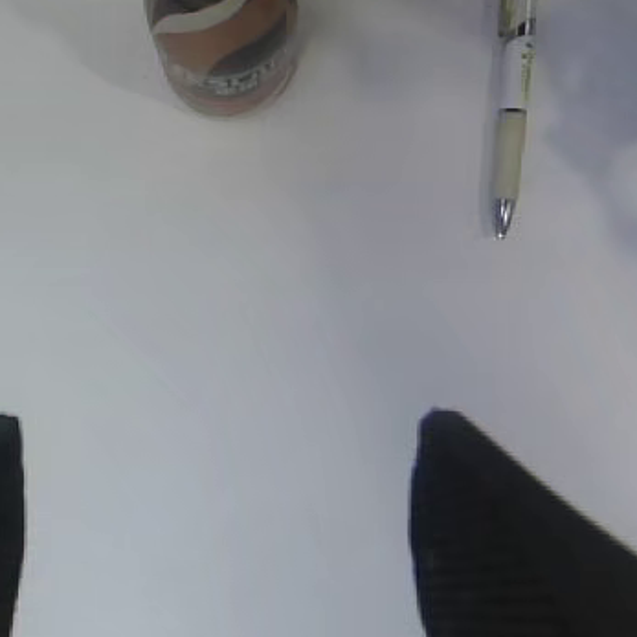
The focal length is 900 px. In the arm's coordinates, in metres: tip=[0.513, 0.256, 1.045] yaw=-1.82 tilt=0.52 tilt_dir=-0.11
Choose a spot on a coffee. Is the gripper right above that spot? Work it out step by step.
Coffee: pixel (217, 15)
Where the gripper would land: (255, 409)
Error right in the image ≈ -0.011 m
Error up in the image ≈ 0.132 m
Image right, in the arm's axes = (cos(yaw), sin(yaw)) = (cos(-1.82), sin(-1.82)) = (-0.247, -0.969)
Image up, in the arm's axes = (-sin(yaw), cos(yaw)) = (0.969, -0.247)
Move = error right × image right + error up × image up = -0.011 × (-0.247, -0.969) + 0.132 × (0.969, -0.247) = (0.131, -0.022) m
New position = tip + move = (0.513, 0.256) + (0.131, -0.022) = (0.644, 0.234) m
Distance to move = √(0.131² + (-0.022)²) = 0.133 m
Lined up (within 0.02 m)? 0.133 ≥ 0.02, so no
